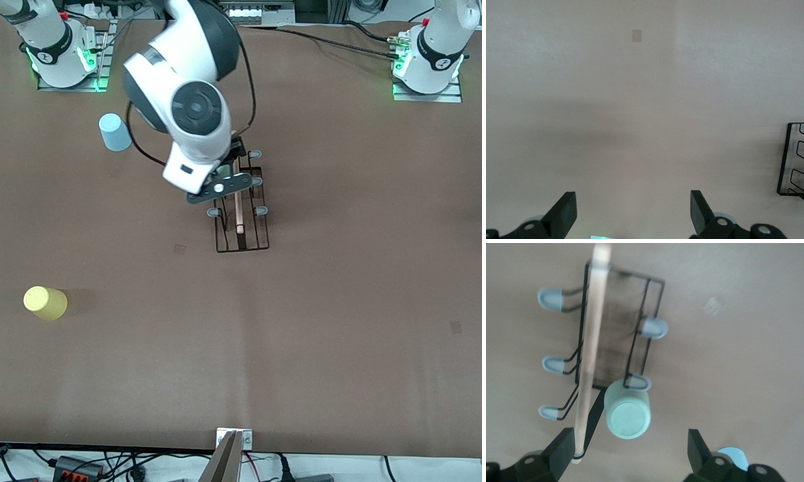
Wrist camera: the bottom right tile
<question>remaining fingertip advance to the mint green cup at x=627, y=415?</question>
<answer>About 5.5 cm.</answer>
<question>Which side of the fingers is the mint green cup at x=627, y=415 on, and how far over?</question>
<answer>Left by 1.0 cm.</answer>
